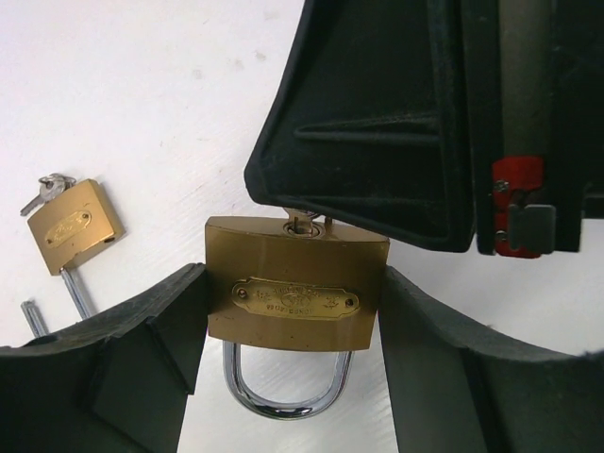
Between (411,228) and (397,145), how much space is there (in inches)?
0.76

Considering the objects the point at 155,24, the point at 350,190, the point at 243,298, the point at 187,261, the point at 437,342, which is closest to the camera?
the point at 437,342

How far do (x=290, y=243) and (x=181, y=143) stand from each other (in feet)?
0.545

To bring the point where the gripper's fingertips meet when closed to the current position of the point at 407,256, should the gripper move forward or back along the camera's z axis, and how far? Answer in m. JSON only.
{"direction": "forward", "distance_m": 0.078}

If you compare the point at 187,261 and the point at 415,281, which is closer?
the point at 415,281

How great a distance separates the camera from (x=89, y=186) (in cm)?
25.1

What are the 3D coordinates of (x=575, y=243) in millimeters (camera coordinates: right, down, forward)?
(41, 2, 56)

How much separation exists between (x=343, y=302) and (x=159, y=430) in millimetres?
72

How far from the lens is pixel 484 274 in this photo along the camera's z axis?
220 mm

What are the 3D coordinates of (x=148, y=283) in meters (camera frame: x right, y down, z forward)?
(-0.108, 0.037, 0.252)

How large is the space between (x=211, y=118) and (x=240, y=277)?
0.159 m

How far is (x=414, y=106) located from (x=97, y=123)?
0.873 ft

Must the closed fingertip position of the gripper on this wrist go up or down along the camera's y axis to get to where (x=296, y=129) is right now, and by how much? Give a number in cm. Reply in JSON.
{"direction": "up", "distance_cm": 4.5}

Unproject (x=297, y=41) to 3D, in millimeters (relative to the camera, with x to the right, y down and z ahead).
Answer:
(-2, -45, 89)

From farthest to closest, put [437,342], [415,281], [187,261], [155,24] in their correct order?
[155,24]
[187,261]
[415,281]
[437,342]

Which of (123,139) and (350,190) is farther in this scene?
(123,139)

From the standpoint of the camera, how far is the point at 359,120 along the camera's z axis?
0.090 m

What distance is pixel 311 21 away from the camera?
0.083m

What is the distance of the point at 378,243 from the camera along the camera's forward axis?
0.131 meters

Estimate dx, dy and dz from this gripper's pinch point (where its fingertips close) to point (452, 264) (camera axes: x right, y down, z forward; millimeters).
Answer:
(93, 5, 74)

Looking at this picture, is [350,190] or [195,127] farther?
[195,127]

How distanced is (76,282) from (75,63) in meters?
0.166

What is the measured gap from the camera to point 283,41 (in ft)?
0.834

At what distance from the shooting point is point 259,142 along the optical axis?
0.118 metres

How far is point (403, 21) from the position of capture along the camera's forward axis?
0.074 m

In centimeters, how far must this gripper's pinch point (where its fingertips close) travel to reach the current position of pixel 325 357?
10.3

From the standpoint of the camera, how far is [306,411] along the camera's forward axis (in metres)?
0.177
